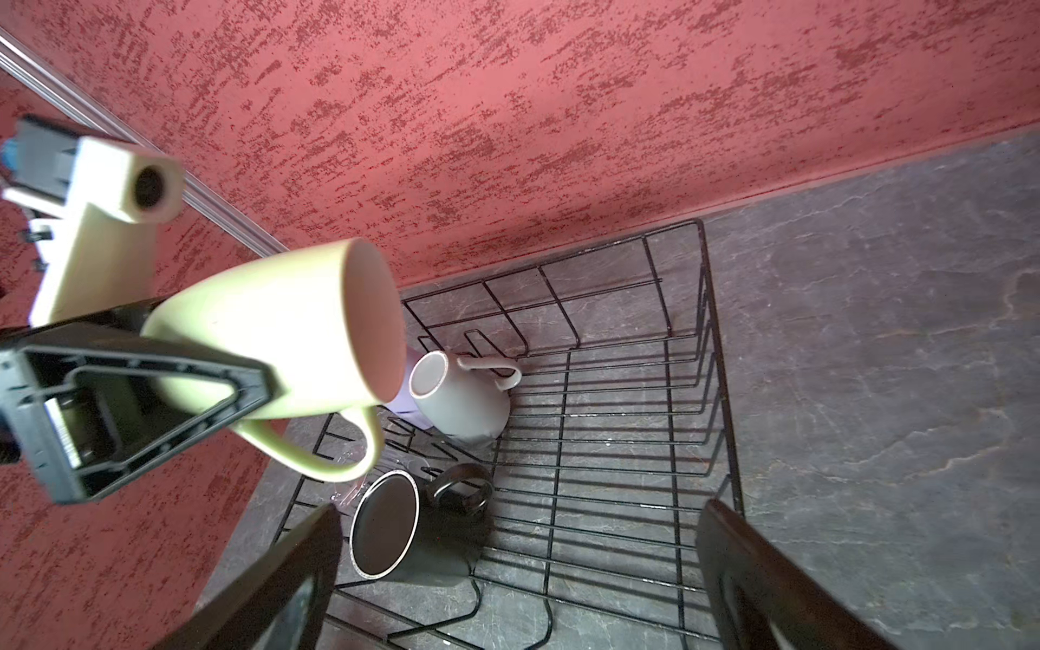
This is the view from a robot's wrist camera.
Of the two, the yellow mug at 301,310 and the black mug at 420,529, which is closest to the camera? The yellow mug, by the look of it.
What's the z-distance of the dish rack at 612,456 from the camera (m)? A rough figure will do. Its depth is about 0.37 m.
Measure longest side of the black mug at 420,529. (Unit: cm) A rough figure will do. Best guess, 13 cm.
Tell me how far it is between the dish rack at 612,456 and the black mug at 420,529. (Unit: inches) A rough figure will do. Approximately 8 in.
